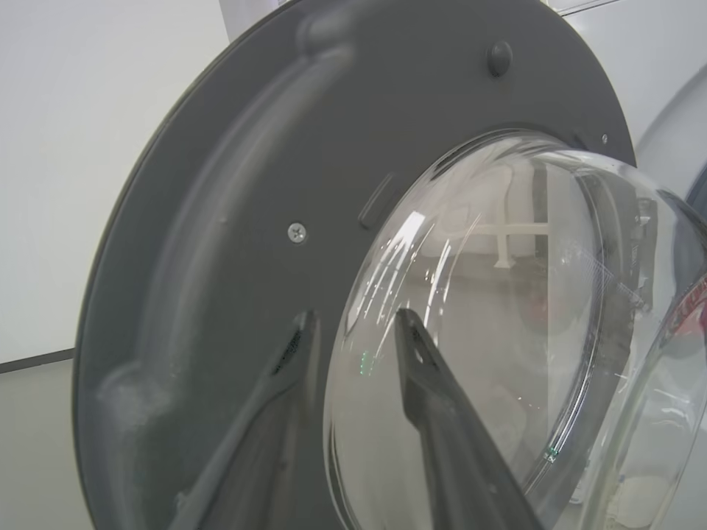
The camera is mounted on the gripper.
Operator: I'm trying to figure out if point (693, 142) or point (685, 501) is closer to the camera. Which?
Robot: point (693, 142)
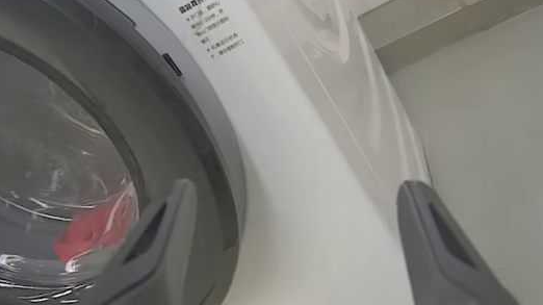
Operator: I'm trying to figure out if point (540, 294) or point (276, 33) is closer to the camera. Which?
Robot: point (276, 33)
